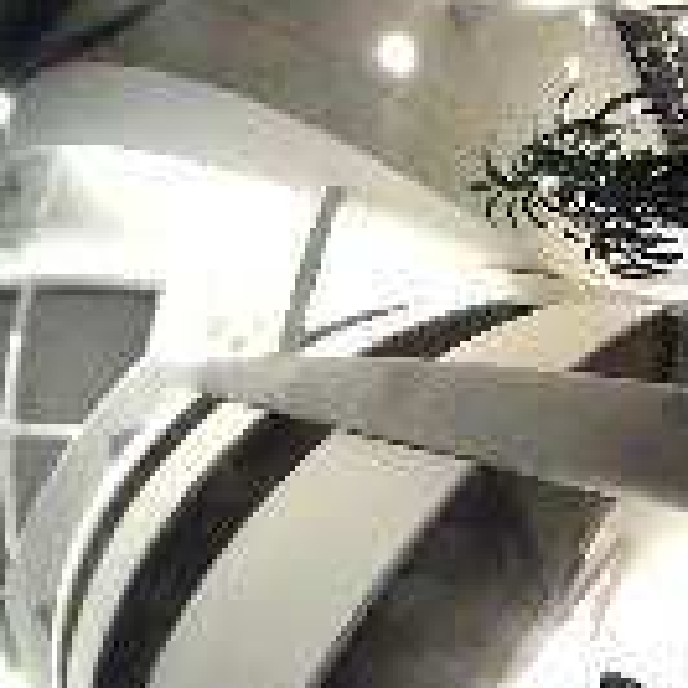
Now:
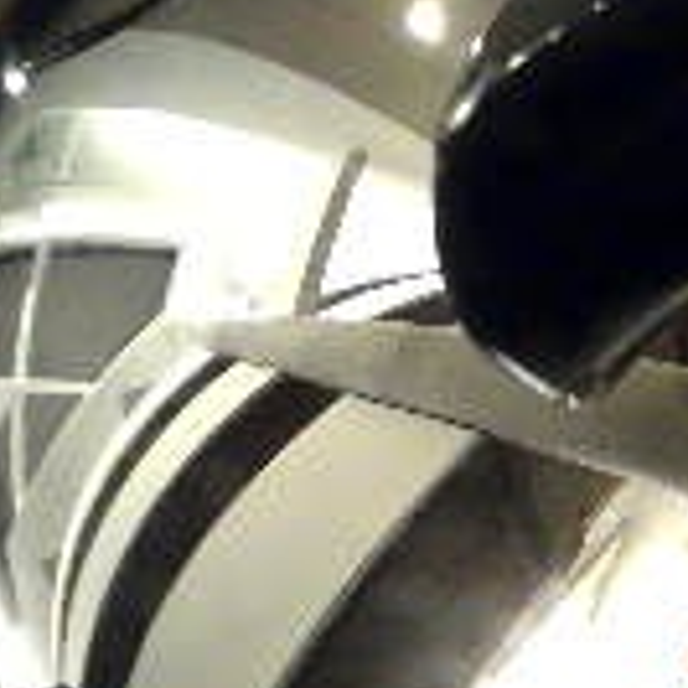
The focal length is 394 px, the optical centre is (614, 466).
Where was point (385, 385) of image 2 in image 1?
[377, 420]
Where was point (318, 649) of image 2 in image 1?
[325, 686]
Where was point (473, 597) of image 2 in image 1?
[475, 627]
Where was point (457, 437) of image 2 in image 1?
[452, 468]
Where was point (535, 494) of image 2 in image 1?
[532, 520]
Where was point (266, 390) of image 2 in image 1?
[256, 429]
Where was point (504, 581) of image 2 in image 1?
[505, 610]
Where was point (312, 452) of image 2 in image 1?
[307, 489]
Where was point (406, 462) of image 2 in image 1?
[402, 496]
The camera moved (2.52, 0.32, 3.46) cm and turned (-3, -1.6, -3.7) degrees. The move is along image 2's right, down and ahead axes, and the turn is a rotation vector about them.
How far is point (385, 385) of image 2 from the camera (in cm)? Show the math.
In image 1: (377, 420)
Lens distortion: too large to triangulate
Depth by eye ≈ 227.2 cm
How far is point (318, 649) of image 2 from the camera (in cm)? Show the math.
In image 1: (325, 686)
Lens distortion: too large to triangulate
Depth by eye ≈ 142.8 cm
